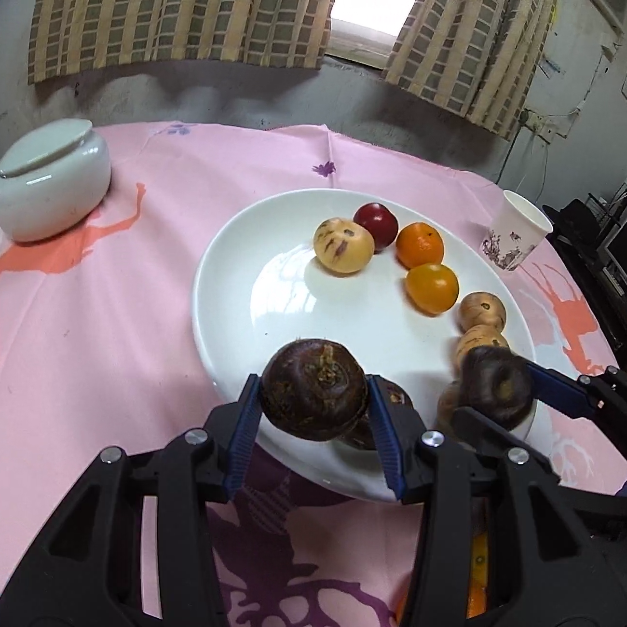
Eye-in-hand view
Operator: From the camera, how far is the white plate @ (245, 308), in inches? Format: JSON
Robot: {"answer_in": 7}
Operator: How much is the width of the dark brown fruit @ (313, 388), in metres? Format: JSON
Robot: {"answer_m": 0.04}
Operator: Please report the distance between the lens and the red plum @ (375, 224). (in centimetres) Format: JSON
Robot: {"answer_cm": 23}
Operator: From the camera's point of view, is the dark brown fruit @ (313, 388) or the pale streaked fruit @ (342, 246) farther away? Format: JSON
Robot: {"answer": "pale streaked fruit"}
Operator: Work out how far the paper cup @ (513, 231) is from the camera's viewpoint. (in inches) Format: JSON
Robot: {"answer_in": 10}
